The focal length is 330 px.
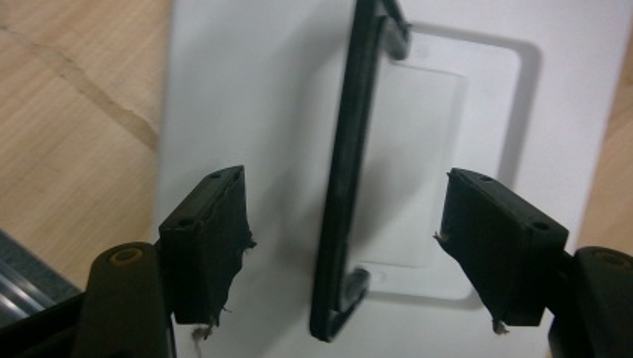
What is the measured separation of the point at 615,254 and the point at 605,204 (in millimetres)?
127

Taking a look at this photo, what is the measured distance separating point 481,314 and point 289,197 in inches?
3.89

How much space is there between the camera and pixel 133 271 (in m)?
0.064

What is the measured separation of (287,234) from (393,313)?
0.058 m

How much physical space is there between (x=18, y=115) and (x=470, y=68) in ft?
0.665

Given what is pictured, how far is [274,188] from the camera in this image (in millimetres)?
136

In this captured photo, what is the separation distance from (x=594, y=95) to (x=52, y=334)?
0.189 metres

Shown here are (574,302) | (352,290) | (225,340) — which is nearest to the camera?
(574,302)

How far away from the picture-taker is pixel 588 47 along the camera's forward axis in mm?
131

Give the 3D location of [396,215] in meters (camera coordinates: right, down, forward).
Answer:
(0.034, 0.015, 0.138)

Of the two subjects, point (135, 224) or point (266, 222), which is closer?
point (266, 222)

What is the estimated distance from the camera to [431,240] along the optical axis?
14.0cm

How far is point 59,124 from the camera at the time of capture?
0.151m

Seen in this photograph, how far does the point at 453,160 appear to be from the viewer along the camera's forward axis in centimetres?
13.7

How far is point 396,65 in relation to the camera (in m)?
0.131

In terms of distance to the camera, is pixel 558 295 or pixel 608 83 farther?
pixel 608 83

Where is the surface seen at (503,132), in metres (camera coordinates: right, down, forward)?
(0.079, -0.020, 0.137)

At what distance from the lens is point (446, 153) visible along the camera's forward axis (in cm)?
13.6

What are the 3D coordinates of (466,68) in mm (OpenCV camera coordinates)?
(61, -45, 133)

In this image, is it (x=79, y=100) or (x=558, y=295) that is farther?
(x=79, y=100)

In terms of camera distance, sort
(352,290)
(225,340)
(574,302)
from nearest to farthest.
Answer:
(574,302)
(352,290)
(225,340)

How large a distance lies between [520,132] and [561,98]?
0.81 inches

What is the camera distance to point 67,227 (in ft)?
0.517
